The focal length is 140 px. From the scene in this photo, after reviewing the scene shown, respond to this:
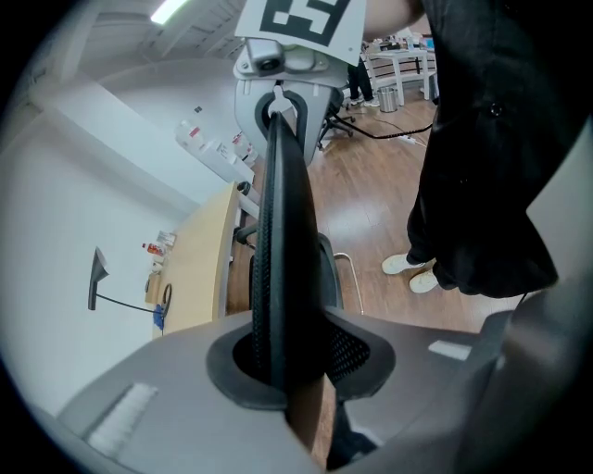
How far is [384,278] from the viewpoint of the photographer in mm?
837

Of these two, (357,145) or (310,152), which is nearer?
(310,152)

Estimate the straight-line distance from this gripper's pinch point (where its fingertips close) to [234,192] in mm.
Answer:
700

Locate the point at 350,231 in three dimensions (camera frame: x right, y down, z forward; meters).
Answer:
(0.436, -0.025, 1.081)

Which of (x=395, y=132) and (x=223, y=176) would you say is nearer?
(x=395, y=132)

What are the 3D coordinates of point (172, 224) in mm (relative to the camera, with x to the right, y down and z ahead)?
(-1284, -109, 1166)

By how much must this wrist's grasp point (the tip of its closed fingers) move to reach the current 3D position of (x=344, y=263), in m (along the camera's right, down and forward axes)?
(0.352, 0.162, 0.902)

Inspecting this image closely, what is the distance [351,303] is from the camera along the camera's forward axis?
34.60 inches

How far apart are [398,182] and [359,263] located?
2.603ft

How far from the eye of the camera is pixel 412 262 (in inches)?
25.93

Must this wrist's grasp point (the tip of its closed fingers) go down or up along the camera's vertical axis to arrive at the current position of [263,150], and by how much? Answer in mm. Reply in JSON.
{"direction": "up", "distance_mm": 146}

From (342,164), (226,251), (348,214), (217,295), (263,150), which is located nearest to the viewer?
(263,150)

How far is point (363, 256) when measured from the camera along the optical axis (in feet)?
3.15

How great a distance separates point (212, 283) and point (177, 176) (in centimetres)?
133.0

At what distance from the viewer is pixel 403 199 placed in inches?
37.50

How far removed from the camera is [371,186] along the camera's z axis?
1134 millimetres

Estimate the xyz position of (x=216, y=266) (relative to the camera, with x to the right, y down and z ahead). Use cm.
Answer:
(-29.6, 11.6, 46.8)

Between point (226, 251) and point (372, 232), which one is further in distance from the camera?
point (372, 232)

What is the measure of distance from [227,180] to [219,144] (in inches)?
21.28

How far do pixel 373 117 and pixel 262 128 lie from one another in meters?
2.40

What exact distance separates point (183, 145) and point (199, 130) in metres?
0.30

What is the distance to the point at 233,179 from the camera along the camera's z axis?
6.474 feet

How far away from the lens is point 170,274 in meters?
0.74

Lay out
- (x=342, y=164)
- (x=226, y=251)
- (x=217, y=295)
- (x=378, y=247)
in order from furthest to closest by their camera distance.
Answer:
(x=342, y=164), (x=378, y=247), (x=226, y=251), (x=217, y=295)

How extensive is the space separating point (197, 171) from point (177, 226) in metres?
0.67

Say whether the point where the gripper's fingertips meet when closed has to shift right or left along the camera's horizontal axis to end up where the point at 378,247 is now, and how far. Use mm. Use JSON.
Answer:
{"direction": "right", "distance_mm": 589}

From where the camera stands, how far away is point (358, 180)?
4.009 ft
